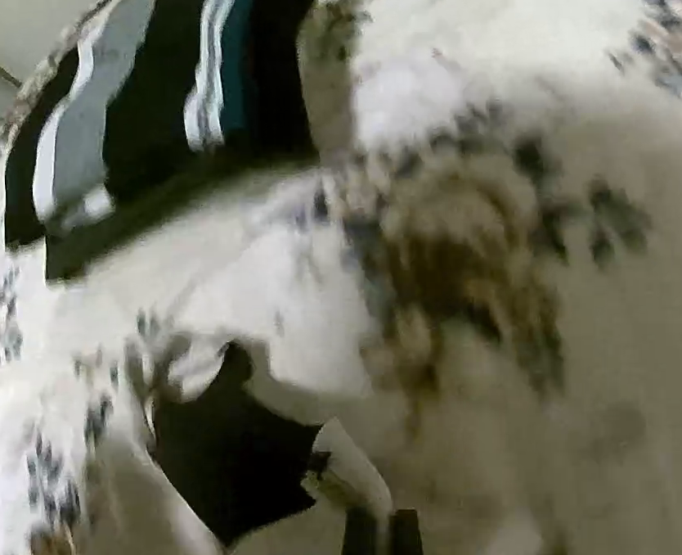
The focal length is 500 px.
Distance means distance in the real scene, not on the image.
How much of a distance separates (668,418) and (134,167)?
0.32 m

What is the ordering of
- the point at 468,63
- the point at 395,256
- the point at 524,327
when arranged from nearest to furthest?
1. the point at 524,327
2. the point at 395,256
3. the point at 468,63

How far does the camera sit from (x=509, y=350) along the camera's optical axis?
0.22 m

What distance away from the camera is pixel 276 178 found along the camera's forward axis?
35.2 cm

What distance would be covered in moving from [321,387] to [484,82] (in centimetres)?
22.5

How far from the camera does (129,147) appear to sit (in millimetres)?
293

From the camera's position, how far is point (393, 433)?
22.7 cm

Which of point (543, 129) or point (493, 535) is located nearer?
point (493, 535)

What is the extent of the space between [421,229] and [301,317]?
82 millimetres

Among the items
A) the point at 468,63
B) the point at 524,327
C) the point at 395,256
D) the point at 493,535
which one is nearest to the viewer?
the point at 493,535

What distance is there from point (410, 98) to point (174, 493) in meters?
0.29

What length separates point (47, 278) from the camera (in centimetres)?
41.1

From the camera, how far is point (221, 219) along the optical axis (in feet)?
1.17

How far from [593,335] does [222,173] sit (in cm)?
24.7

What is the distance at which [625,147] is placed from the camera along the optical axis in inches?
9.73

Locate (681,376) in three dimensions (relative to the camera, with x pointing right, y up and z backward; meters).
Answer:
(0.148, -0.036, -0.181)

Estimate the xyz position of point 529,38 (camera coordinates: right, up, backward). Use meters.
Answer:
(0.128, 0.179, -0.319)

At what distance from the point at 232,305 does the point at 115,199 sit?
0.370ft

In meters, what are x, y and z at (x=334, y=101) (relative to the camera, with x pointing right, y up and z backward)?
(-0.007, 0.135, -0.370)

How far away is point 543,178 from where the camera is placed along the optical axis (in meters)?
0.26

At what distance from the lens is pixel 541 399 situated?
205mm

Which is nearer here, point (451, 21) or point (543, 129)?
point (543, 129)

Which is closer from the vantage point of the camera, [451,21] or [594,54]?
[594,54]
